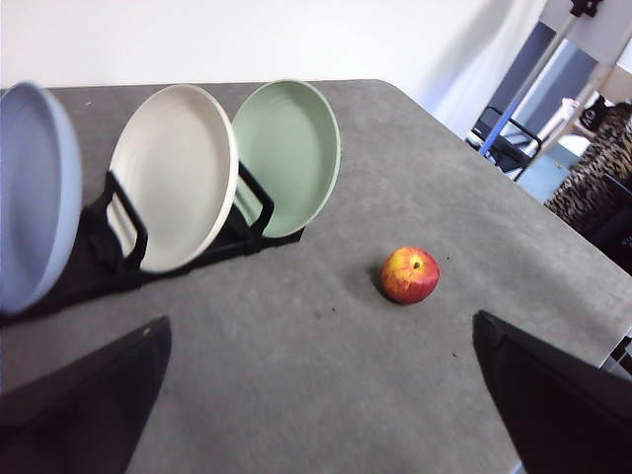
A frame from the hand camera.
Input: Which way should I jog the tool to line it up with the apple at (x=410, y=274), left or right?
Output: right
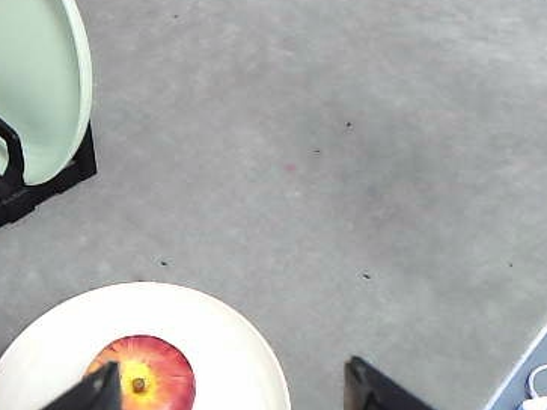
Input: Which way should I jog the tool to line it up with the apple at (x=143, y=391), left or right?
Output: left
